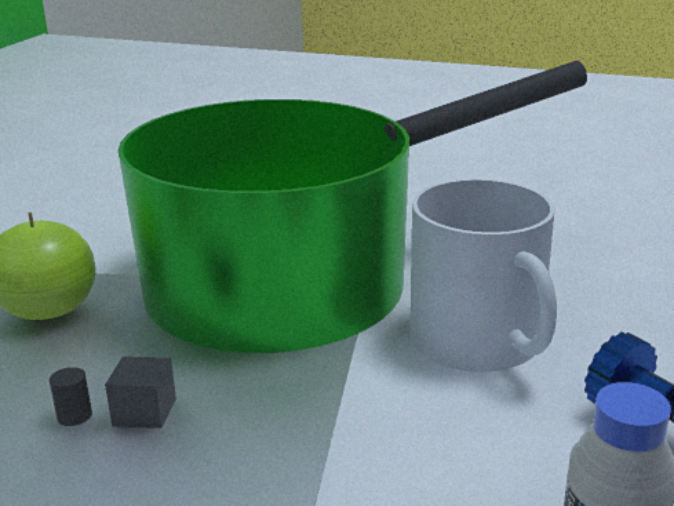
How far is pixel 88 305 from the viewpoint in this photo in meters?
0.64

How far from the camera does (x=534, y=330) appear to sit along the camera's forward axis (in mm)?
557

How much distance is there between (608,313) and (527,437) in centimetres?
16.3

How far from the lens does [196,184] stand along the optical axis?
70.6 cm

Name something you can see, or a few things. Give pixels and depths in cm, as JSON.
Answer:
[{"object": "bolt", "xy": [640, 368], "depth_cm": 49.3}, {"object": "mug", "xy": [481, 275], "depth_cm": 52.4}, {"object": "cap", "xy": [70, 396], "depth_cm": 50.7}, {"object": "pot", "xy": [290, 239], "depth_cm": 54.2}]

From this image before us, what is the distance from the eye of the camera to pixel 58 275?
0.59 metres

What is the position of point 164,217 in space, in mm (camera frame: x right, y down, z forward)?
(-107, -22, 555)

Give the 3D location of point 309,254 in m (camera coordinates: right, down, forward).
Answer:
(-0.017, 0.001, 0.551)

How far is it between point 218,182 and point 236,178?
1.5cm

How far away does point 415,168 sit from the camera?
88.8 centimetres

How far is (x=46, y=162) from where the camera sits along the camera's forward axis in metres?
0.92

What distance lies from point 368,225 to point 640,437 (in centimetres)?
26.6

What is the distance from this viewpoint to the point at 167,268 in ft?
1.89

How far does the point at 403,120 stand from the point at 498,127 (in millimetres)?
387

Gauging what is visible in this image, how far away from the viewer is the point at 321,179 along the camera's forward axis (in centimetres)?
72.3

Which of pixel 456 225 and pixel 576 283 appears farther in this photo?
pixel 576 283
